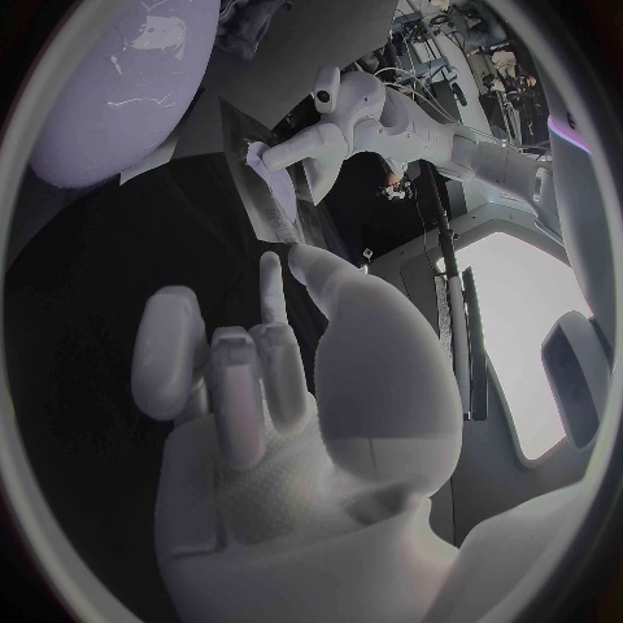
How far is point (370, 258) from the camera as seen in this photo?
2979mm

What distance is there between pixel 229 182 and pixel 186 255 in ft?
1.788

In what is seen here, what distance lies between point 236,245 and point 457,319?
98.5cm

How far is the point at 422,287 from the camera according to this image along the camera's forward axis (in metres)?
1.865

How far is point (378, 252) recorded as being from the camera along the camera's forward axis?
2892 millimetres

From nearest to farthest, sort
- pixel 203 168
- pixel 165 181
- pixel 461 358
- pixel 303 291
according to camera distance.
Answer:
pixel 461 358
pixel 165 181
pixel 203 168
pixel 303 291

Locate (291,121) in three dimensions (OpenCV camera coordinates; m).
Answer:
(-0.249, -2.469, 2.189)

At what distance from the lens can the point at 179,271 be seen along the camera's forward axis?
1.816 feet

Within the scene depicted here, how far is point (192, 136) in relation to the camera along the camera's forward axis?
26.6cm

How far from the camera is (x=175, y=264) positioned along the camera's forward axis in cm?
54.3

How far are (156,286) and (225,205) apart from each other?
552mm

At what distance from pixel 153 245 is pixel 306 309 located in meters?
1.057

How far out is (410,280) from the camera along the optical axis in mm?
2058

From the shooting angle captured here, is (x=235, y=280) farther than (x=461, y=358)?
Yes

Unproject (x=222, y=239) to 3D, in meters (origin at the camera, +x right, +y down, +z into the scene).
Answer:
(-0.418, -0.285, 0.780)

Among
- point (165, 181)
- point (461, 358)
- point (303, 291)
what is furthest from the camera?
point (303, 291)

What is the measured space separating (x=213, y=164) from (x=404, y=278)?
2357 millimetres

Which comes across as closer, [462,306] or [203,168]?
[462,306]

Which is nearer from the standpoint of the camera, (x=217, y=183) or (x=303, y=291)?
(x=217, y=183)

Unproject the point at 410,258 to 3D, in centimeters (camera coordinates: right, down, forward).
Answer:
(156.3, -62.5, 230.2)

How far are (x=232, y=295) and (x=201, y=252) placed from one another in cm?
21.3

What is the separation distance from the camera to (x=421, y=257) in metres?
2.170

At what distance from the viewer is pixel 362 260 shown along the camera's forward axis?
10.034ft
